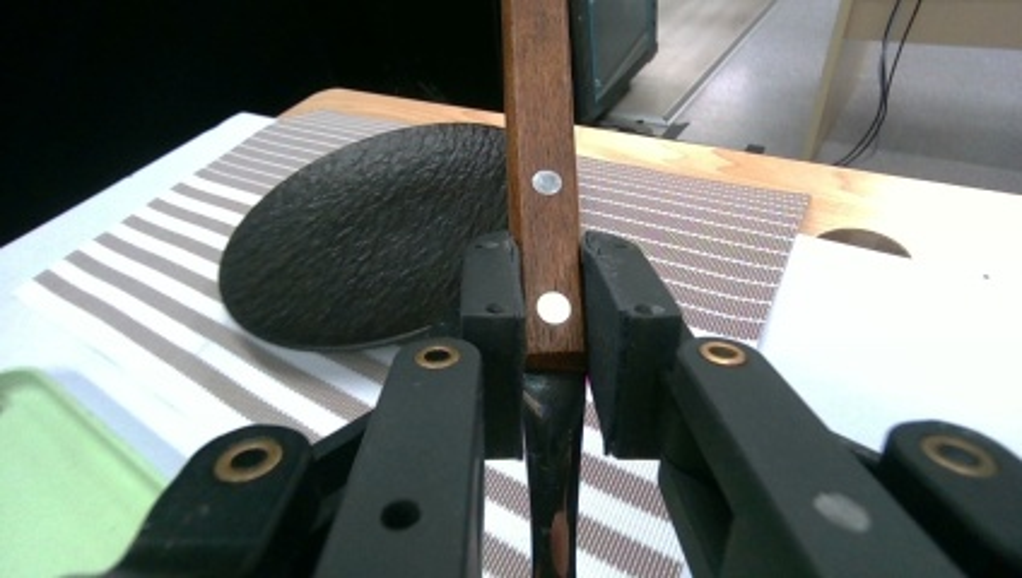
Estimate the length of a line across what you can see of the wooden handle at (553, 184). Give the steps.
Actual span ≈ 1.3 cm
Opposite edges: (510, 186), (578, 183)
Span in pixels = √((578 - 510)² + (186 - 183)²) = 68 px
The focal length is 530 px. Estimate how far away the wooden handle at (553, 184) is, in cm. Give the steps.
Distance = focal length × actual span / span in pixels = 530 × 1.3 / 68 = 10.1 cm
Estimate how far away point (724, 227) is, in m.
0.290
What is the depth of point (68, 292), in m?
0.350
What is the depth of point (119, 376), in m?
0.285
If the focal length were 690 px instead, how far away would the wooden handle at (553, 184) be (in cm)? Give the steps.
Distance = focal length × actual span / span in pixels = 690 × 1.3 / 68 = 13.2 cm
